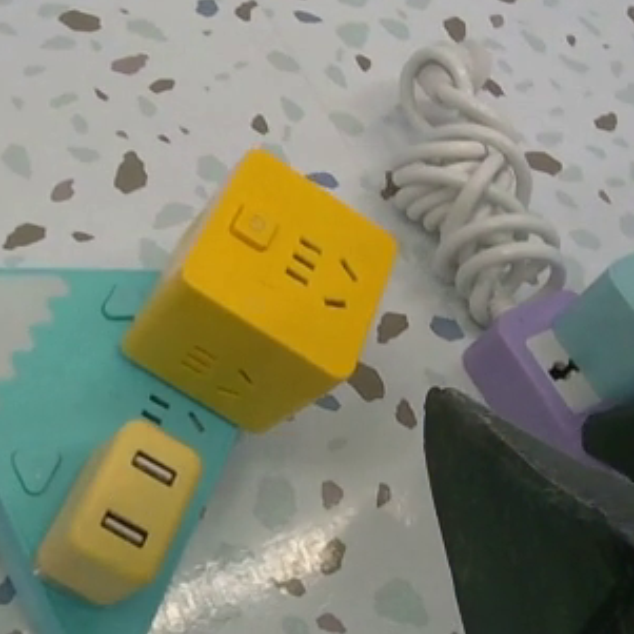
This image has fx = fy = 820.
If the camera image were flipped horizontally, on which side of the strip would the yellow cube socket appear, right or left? Right
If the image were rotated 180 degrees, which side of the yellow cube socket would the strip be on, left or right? Left
